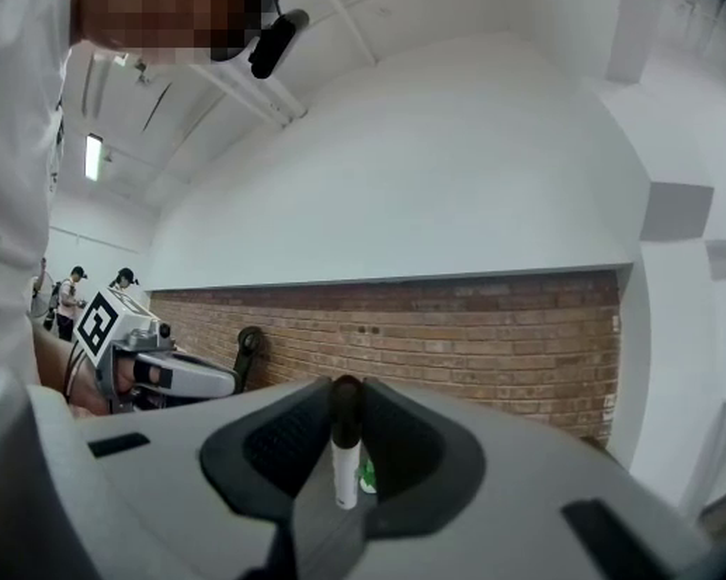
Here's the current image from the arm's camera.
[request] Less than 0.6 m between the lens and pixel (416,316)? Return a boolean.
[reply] false
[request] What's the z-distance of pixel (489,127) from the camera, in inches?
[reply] approx. 28.6 in
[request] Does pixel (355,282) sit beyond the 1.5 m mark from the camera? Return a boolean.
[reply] false
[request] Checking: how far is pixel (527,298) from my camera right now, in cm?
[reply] approx. 73.1 cm
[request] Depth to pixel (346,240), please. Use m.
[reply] approx. 0.970 m
